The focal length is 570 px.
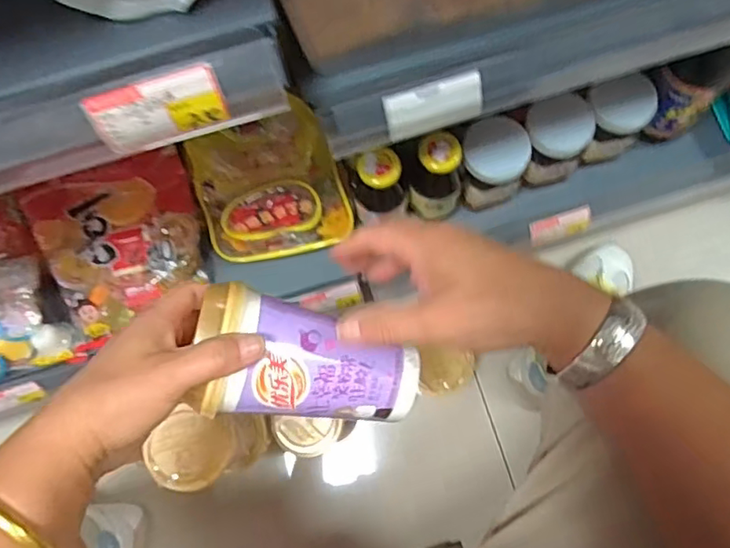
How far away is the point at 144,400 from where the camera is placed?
29.6 cm

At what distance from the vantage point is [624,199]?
76.4 cm

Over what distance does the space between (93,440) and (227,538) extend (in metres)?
0.575

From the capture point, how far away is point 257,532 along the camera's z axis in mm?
798

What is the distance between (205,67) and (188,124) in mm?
38

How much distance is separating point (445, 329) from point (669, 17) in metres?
0.339

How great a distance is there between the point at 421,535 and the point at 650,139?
1.949 feet

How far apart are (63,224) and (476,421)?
0.563m

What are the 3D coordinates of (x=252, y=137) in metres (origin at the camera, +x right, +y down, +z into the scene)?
(-0.118, -0.145, 0.610)

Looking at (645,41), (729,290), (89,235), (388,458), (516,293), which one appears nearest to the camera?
(516,293)

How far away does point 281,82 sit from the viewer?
0.336 meters

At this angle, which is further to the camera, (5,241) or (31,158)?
(5,241)

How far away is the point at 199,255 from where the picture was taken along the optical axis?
2.258 ft

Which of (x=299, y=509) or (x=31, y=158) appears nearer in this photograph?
(x=31, y=158)

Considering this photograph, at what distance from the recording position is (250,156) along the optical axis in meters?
0.617

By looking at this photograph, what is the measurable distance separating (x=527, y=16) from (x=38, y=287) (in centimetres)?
58.0

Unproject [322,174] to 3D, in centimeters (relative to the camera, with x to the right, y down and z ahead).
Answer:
(-4.7, -11.1, 64.0)

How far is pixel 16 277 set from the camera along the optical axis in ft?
2.132

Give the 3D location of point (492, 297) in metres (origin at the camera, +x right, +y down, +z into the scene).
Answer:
(0.065, 0.012, 0.287)

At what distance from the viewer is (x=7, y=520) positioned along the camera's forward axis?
269mm

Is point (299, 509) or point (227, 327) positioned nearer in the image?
point (227, 327)

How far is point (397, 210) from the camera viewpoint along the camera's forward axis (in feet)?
2.049

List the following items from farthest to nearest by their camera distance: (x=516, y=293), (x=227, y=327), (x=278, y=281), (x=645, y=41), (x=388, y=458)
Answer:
(x=388, y=458) → (x=278, y=281) → (x=645, y=41) → (x=227, y=327) → (x=516, y=293)
